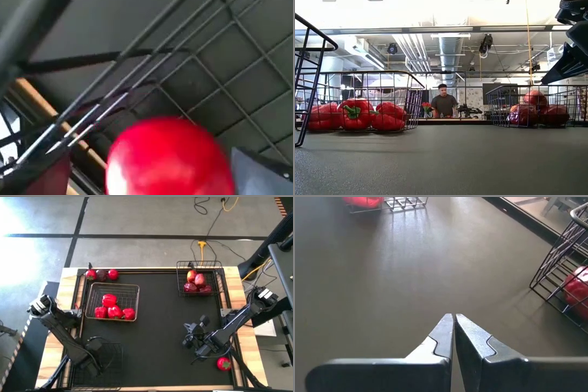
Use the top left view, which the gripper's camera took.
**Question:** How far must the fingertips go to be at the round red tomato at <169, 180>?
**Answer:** Approximately 22 mm

